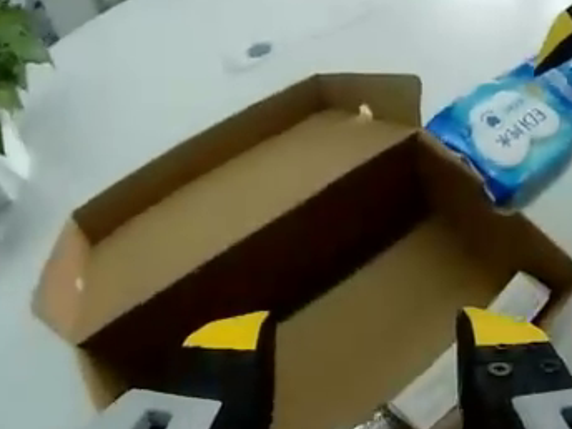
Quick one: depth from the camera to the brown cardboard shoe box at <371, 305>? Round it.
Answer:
around 26 cm
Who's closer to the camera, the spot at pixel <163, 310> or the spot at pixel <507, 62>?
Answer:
the spot at pixel <163, 310>
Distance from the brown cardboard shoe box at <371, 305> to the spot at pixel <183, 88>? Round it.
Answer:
around 38 cm
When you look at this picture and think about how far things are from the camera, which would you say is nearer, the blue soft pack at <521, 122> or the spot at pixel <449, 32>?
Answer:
the blue soft pack at <521, 122>
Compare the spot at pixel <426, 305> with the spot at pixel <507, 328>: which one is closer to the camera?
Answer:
the spot at pixel <507, 328>
